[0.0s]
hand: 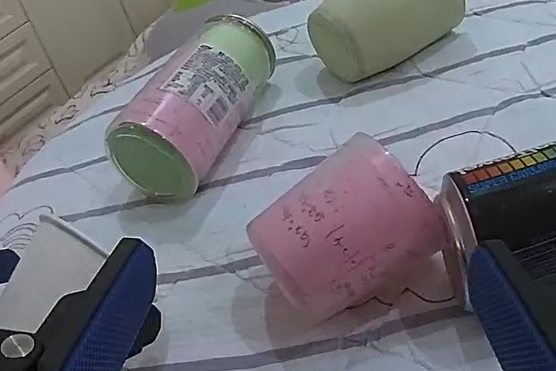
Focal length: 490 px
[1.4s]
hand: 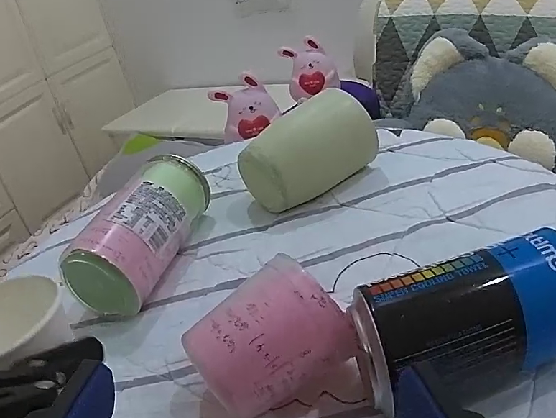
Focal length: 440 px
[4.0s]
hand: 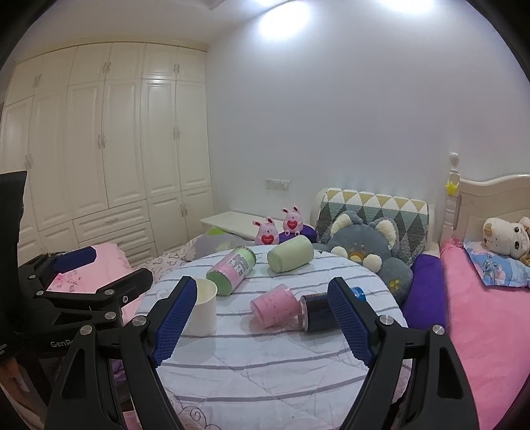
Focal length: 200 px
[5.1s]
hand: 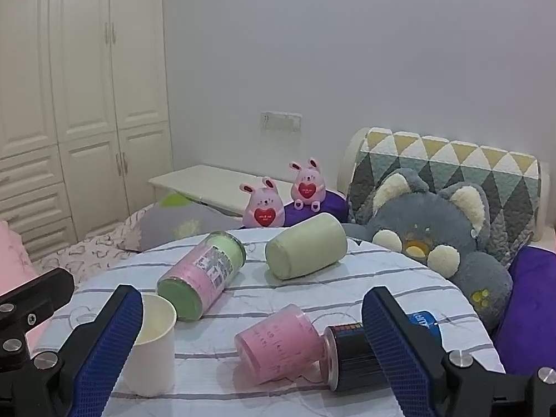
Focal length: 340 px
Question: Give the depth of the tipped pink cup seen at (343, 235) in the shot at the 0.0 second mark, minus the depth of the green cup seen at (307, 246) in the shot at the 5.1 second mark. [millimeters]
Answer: -283 mm

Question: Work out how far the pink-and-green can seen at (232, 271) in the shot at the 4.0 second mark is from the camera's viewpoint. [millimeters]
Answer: Roughly 421 mm

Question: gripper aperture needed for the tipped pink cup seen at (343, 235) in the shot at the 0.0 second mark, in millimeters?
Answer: Roughly 68 mm

